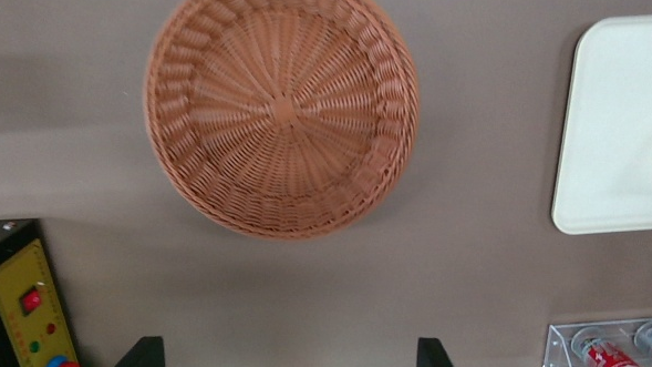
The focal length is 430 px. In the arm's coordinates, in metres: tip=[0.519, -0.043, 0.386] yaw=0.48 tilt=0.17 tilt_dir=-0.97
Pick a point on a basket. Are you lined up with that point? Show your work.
Basket: at (281, 101)
Going straight down, the gripper lands at: (307, 145)
Gap right in the image: about -0.029 m
Gap up in the image: about 0.052 m
Image right, in the arm's axes = (cos(yaw), sin(yaw)) = (cos(0.48), sin(0.48)) = (0.887, 0.462)
Image up, in the arm's axes = (-sin(yaw), cos(yaw)) = (-0.462, 0.887)
Move = gap right * image right + gap up * image up = -0.029 * (0.887, 0.462) + 0.052 * (-0.462, 0.887) = (-0.050, 0.033) m
Goal = tip + move = (0.519, -0.043) + (-0.050, 0.033) = (0.469, -0.010) m
Length of the move = sqrt((-0.050)^2 + 0.033^2) = 0.060 m
Lined up (within 0.02 m)? 0.060 >= 0.02, so no
